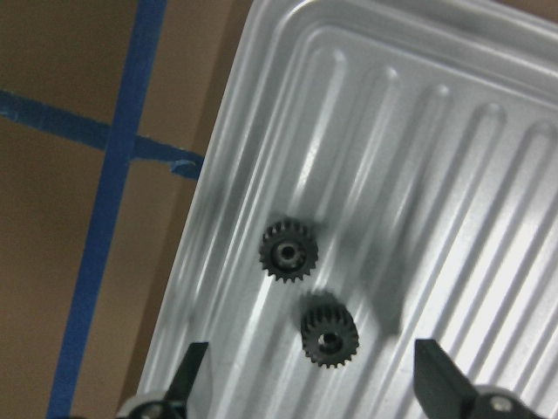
<question>If the hand sits mid-frame, which side of it, right or left, has more room to spare because of the ribbed metal tray at (390, 124)?
a. left b. right</question>
<answer>a</answer>
<question>Assuming x increases rightward, does the ribbed metal tray at (390, 124) have a larger x-coordinate than the image's centre pixel?
a. no b. yes</question>
<answer>b</answer>
